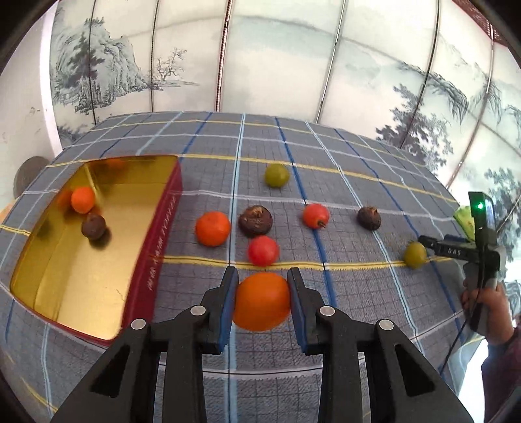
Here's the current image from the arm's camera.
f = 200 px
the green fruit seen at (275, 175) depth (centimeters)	29
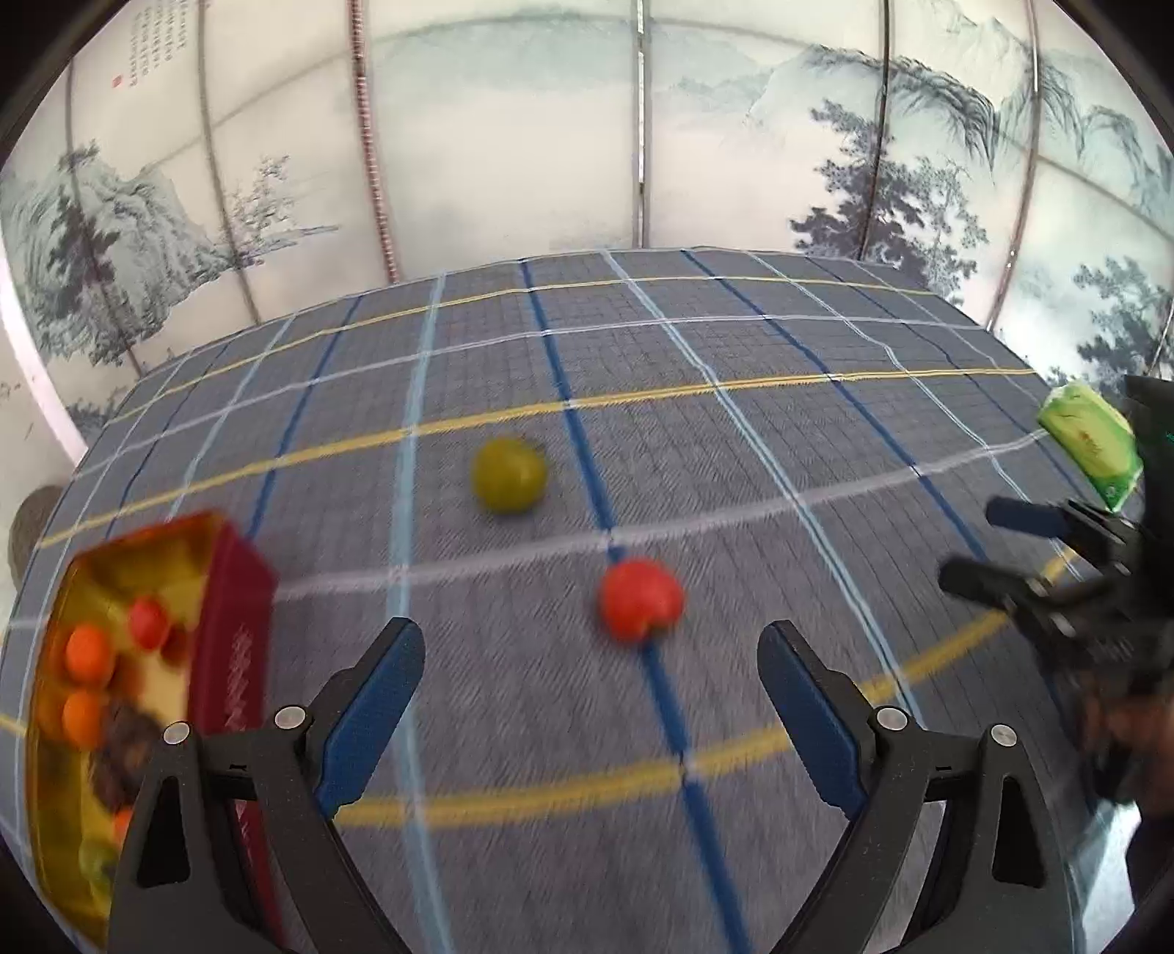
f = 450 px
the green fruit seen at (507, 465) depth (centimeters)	21
